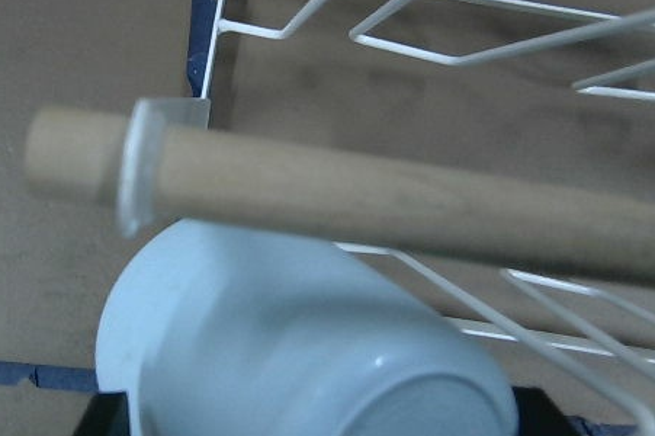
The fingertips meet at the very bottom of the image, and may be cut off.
(1) Shift the hand to face the cup at 304,384: how much over and up or down? Answer in a sentence.
Solution: The move is 0.5 cm to the left and 2.8 cm up.
